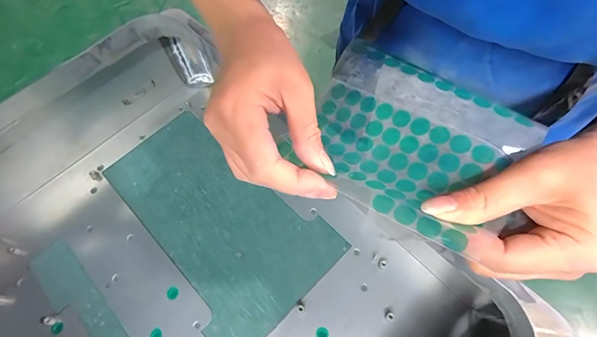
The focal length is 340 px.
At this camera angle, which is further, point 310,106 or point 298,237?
point 298,237

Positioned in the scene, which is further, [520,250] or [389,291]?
[389,291]

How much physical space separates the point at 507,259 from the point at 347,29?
1.259 feet

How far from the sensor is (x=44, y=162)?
1.259 feet

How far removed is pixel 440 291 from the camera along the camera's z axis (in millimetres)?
338

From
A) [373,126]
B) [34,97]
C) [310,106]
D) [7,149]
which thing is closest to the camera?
[310,106]

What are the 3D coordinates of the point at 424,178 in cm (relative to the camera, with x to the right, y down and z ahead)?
(7.5, 0.6, 20.5)

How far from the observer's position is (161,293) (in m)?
0.35

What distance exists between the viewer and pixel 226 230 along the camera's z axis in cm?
37.6

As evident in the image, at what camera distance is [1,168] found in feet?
1.15

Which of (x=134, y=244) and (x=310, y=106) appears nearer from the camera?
(x=310, y=106)

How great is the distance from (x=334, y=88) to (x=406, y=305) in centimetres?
22.3

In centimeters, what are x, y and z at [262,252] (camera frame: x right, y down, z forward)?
(-3.9, 9.0, 36.5)

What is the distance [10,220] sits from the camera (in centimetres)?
38.7

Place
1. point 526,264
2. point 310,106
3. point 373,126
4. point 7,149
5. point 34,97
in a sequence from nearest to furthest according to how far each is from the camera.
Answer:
1. point 526,264
2. point 310,106
3. point 373,126
4. point 34,97
5. point 7,149

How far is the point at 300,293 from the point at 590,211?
0.818ft

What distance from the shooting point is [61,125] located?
0.37 metres

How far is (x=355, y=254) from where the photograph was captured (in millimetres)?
355

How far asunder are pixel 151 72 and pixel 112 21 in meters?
1.41

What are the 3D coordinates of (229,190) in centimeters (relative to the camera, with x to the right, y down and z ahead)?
(-8.0, 2.6, 39.5)

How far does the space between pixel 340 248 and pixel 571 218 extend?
225 millimetres

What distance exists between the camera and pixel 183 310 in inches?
13.38

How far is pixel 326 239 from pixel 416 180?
0.18 m
